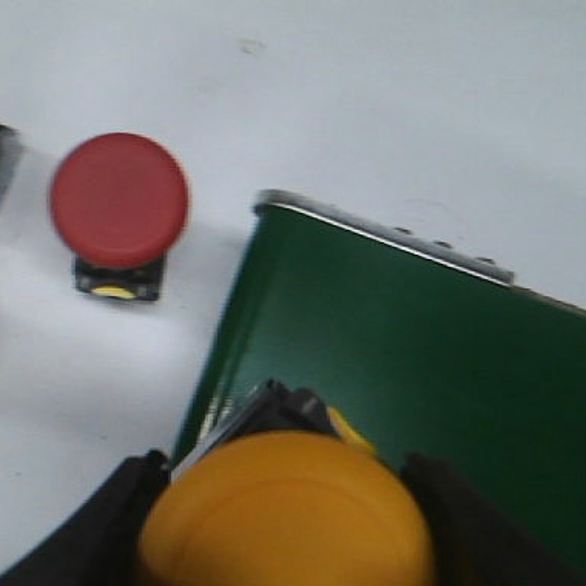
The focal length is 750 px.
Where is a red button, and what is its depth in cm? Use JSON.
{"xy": [117, 188], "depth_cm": 20.9}
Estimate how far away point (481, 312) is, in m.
0.227
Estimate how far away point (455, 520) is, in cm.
10.0
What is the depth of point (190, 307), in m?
0.284
